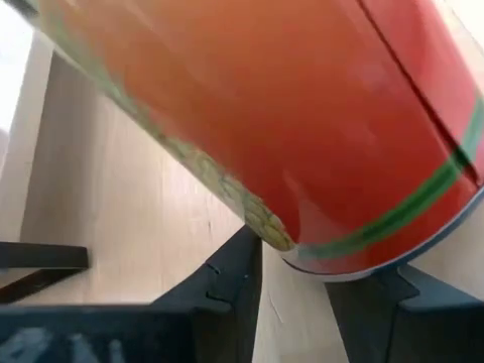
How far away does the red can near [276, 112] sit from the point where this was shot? 5.7 cm
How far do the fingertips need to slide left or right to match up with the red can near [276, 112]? left 0.9 cm
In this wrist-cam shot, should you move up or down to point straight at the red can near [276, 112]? up
